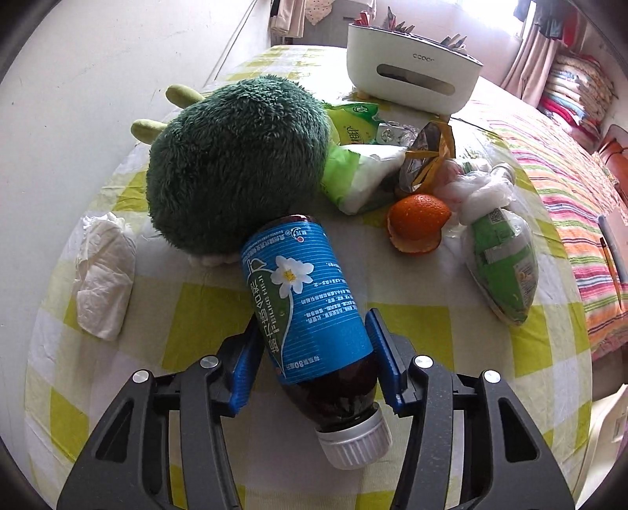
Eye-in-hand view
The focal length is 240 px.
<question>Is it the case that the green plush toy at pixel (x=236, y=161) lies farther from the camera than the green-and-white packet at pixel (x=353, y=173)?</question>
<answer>no</answer>
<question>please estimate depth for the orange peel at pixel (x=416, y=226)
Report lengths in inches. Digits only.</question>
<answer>5.4</answer>
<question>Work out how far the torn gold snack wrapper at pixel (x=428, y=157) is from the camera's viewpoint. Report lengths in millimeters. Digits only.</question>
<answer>141</answer>
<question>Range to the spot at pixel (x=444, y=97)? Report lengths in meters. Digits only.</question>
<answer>0.251</answer>
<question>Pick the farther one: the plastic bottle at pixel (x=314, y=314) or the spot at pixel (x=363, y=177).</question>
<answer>spot at pixel (x=363, y=177)</answer>
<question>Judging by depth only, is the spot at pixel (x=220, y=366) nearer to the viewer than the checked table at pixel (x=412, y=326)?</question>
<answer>yes</answer>
